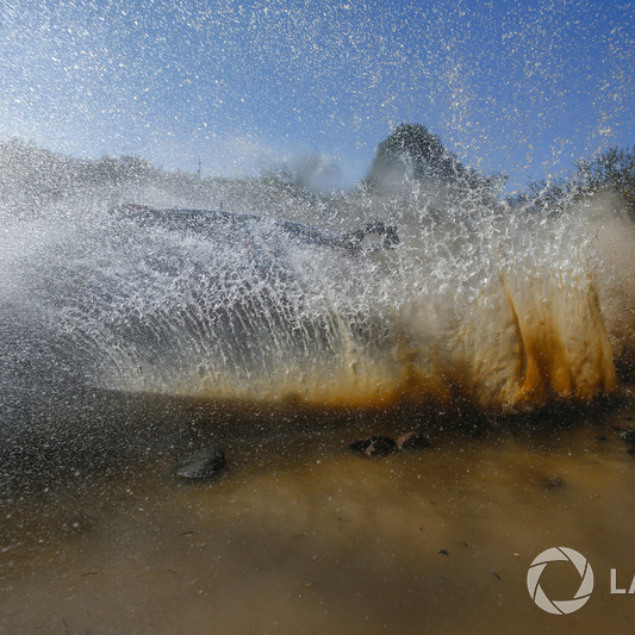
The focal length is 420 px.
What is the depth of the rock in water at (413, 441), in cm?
260.7
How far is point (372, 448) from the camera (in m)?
2.576
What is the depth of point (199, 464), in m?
2.383
